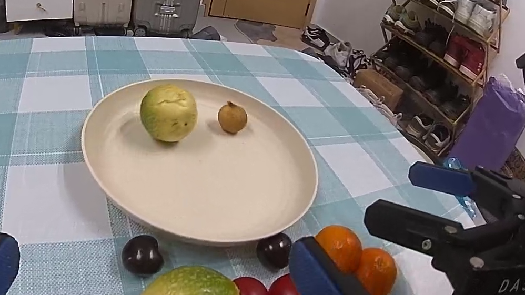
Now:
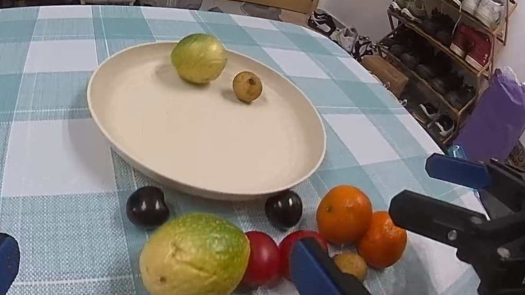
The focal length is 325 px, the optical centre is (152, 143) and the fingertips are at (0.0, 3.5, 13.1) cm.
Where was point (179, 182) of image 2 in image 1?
[172, 232]
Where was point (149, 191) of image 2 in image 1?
[143, 241]
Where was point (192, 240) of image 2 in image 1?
out of view
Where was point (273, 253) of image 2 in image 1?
out of view
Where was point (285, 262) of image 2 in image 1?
out of view
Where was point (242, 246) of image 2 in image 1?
out of view
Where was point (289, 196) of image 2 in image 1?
[280, 240]
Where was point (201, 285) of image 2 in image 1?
out of view
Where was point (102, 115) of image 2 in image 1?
[96, 163]
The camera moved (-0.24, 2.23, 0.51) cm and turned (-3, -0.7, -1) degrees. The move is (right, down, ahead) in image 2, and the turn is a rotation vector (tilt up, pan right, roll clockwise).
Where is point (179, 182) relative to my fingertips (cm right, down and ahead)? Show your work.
Same point in image 1: (172, 232)
Lens distortion: too large to triangulate
Estimated depth ≈ 19.9 cm
Right of the camera = (x − centre x) × depth / focal length = (179 − 152) × 19.9 / 325 = 1.7 cm
Down from the camera = (y − centre y) × depth / focal length = (182 − 143) × 19.9 / 325 = 2.4 cm
From the fingertips = (right, down, depth) − fingertips = (1.7, 2.4, 19.9) − (0.0, 3.5, 13.1) = (1.7, -1.1, 6.8) cm
If I closed now, would that point be between the fingertips? no
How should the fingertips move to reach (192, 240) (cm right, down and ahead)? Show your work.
Same point in image 1: out of view, so can't triangulate
Estimated depth ≈ 14.5 cm
Right of the camera ≈ 1.9 cm
Down from the camera ≈ 4.5 cm
From the fingertips = (right, down, depth) − fingertips = (1.9, 4.5, 14.5) − (0.0, 3.5, 13.1) = (1.9, 1.0, 1.4) cm
If I closed now, would that point be between the fingertips? maybe
